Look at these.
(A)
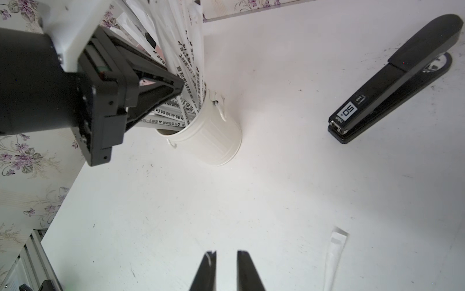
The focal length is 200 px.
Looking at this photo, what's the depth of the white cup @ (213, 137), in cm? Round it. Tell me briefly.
Approximately 27 centimeters.
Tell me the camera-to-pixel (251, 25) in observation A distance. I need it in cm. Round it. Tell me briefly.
46 centimeters or so.
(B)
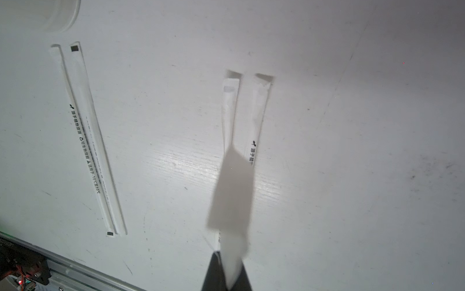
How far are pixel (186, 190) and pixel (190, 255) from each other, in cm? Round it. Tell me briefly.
Somewhere around 10 centimeters.
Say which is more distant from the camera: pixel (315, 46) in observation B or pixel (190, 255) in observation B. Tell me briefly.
Pixel (190, 255) in observation B is further away.
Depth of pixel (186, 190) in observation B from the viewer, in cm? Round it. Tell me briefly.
23 centimeters, roughly.
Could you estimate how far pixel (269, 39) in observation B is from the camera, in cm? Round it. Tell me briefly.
The depth is 16 centimeters.
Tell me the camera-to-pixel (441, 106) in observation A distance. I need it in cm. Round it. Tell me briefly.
Approximately 24 centimeters.
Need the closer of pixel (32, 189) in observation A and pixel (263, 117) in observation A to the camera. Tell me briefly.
That would be pixel (263, 117) in observation A.
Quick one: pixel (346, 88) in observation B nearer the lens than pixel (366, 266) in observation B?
Yes.
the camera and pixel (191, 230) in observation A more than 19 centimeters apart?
Yes.
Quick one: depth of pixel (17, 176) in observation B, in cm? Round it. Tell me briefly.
Somewhere near 29 centimeters.
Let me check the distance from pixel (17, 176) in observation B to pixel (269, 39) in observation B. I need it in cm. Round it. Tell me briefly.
About 41 centimeters apart.
